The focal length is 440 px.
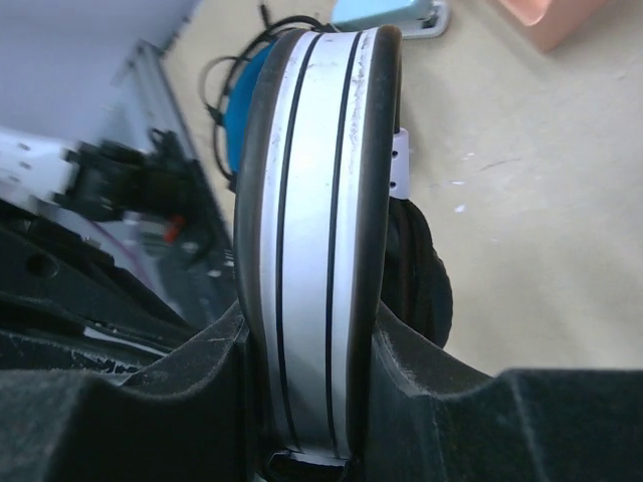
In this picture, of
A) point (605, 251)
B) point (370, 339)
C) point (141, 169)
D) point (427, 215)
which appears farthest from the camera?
point (141, 169)

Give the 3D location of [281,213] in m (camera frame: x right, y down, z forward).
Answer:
(-0.009, -0.006, 0.099)

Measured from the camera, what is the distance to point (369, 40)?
0.383 feet

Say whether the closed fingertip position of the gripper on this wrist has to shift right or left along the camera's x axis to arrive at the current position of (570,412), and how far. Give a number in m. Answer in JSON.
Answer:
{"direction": "right", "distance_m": 0.022}

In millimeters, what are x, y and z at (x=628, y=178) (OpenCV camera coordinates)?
(205, -42, 291)

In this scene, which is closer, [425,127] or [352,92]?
[352,92]

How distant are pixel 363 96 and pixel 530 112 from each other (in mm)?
281

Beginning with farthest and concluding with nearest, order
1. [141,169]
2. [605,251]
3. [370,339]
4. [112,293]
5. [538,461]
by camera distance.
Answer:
[141,169]
[605,251]
[112,293]
[370,339]
[538,461]

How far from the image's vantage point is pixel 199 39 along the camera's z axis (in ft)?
2.012

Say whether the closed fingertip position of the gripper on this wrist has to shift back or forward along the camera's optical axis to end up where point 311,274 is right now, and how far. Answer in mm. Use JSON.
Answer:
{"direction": "back", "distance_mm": 51}

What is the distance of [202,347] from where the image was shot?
0.295ft

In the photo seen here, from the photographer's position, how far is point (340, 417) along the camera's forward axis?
107 millimetres

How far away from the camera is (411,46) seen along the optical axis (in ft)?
1.327

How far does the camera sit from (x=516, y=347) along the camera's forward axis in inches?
12.57

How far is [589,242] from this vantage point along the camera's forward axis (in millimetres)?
300

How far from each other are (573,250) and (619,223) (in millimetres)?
33

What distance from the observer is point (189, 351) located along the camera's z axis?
8.8 centimetres

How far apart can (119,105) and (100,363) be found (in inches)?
26.64

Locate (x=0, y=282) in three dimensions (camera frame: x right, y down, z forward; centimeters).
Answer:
(-10.4, 1.4, 13.8)

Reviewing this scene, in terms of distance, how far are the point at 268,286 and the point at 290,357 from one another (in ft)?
0.059

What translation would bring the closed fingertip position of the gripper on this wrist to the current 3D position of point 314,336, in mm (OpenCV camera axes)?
(2, 4, -49)

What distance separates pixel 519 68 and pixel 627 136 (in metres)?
0.095

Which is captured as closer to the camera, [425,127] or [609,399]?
[609,399]

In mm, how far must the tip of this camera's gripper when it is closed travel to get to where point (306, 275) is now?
52

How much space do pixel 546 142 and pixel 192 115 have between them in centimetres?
45.2

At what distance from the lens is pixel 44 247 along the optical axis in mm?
170

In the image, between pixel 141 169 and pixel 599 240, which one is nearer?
pixel 599 240
